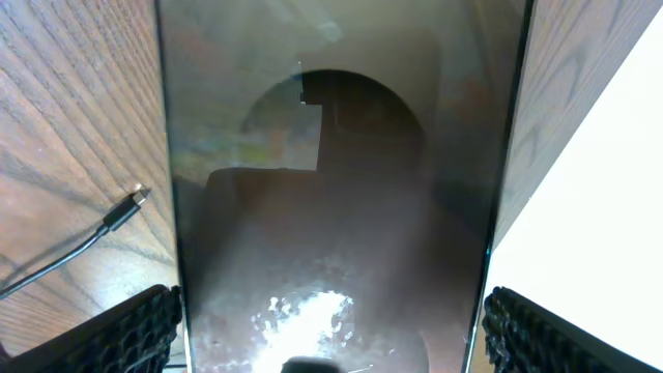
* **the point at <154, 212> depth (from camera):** 24.7 cm
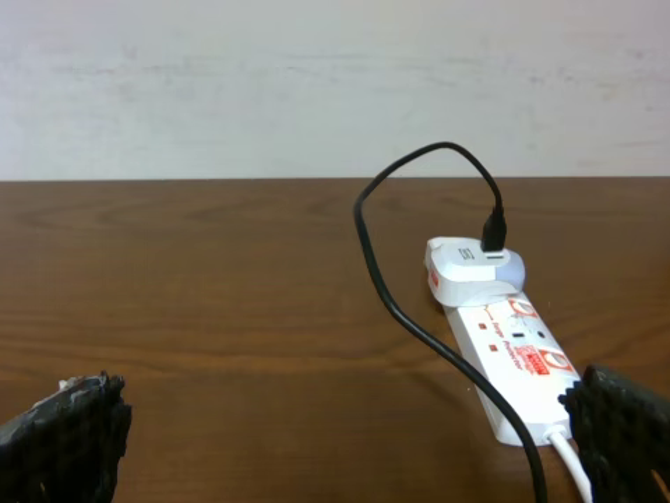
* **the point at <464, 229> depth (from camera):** 49.8 cm
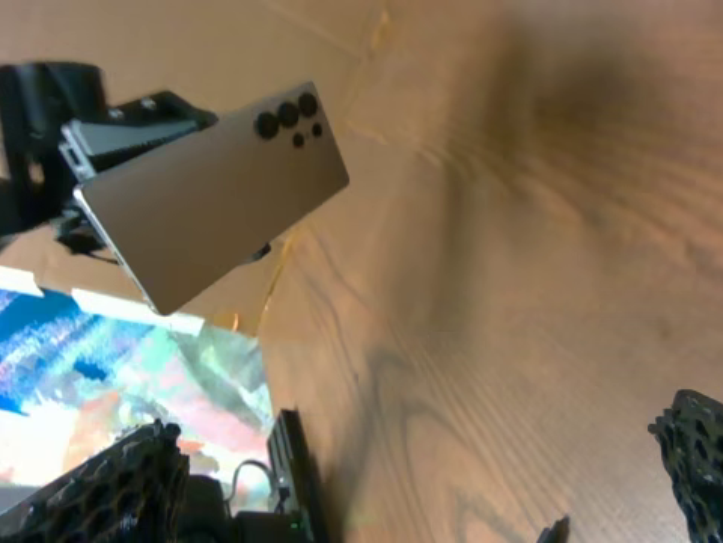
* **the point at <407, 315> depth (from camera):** 48.8 cm
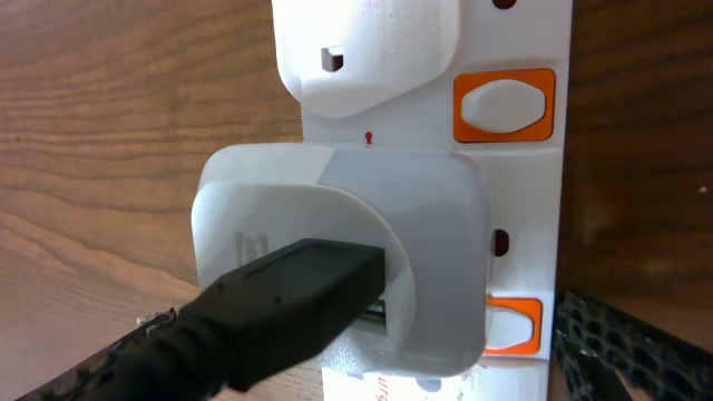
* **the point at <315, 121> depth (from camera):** 9.7 cm
